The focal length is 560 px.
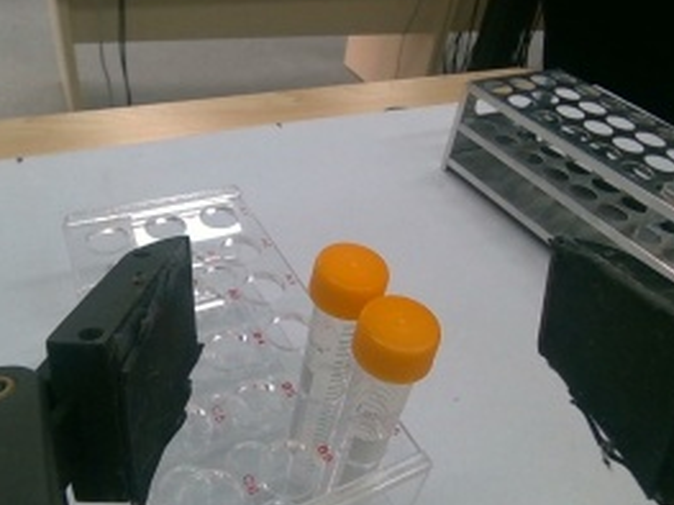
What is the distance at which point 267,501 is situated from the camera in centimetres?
14.9

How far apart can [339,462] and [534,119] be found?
28.5cm

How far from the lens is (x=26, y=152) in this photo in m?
0.416

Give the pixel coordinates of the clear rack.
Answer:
(234, 355)

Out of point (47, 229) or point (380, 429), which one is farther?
point (47, 229)

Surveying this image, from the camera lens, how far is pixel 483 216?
403mm

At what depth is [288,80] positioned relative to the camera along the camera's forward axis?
7.228 feet

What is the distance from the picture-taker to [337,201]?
39.1 cm

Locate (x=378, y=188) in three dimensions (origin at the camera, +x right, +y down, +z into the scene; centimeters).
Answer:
(3.0, -4.7, 41.3)

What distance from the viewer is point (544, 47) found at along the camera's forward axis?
1.503m

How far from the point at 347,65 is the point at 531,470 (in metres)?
2.344

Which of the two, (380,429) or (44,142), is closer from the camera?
(380,429)

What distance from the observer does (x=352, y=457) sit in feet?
0.528

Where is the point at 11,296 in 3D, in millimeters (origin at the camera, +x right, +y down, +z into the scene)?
(-170, 23, 281)

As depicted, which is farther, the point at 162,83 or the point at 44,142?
the point at 162,83

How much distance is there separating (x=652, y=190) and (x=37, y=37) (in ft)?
8.290

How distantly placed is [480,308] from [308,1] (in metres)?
1.466

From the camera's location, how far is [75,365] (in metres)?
0.067
